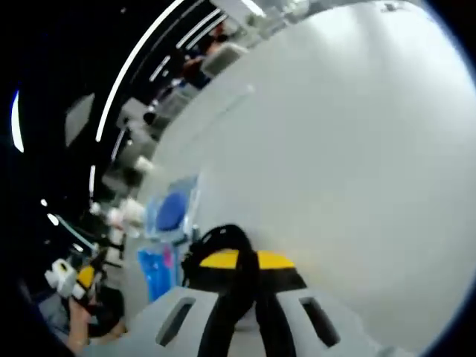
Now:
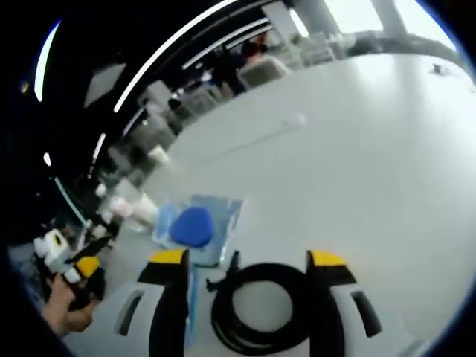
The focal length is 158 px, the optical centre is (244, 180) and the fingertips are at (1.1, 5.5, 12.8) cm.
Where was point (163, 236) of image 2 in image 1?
[152, 230]
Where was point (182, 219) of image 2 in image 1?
[163, 209]
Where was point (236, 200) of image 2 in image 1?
[196, 175]
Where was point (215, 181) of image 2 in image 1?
[185, 168]
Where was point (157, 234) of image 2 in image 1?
[147, 230]
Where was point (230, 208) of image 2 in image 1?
[194, 184]
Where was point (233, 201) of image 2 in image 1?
[194, 177]
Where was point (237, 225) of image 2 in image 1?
[197, 196]
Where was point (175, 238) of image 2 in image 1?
[160, 227]
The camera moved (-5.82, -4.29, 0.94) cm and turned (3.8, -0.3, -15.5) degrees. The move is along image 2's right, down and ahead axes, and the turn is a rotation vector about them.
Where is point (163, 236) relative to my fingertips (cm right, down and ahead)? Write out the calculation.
Match in image 1: (152, 230)
Lens distortion: too large to triangulate
Estimated depth ≈ 27.7 cm
Right of the camera ≈ -16.6 cm
Down from the camera ≈ 11.4 cm
From the fingertips = (right, down, depth) - fingertips = (-16.6, 11.4, 27.7) - (1.1, 5.5, 12.8) = (-17.7, 5.9, 14.9) cm
Would closing now pinch that exact spot? no
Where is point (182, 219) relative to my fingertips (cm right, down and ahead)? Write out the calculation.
Match in image 1: (163, 209)
Lens distortion: too large to triangulate
Estimated depth ≈ 27.6 cm
Right of the camera ≈ -11.7 cm
Down from the camera ≈ 7.4 cm
From the fingertips = (right, down, depth) - fingertips = (-11.7, 7.4, 27.6) - (1.1, 5.5, 12.8) = (-12.8, 1.9, 14.8) cm
Would closing now pinch that exact spot? no
